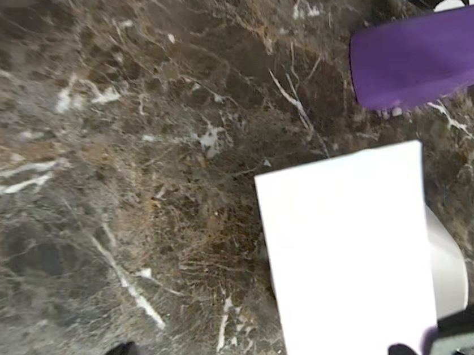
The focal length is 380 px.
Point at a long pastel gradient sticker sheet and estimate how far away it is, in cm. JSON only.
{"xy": [343, 208], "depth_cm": 20.7}
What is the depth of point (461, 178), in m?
0.60
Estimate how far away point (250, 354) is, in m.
0.33
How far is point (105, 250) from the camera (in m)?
0.27
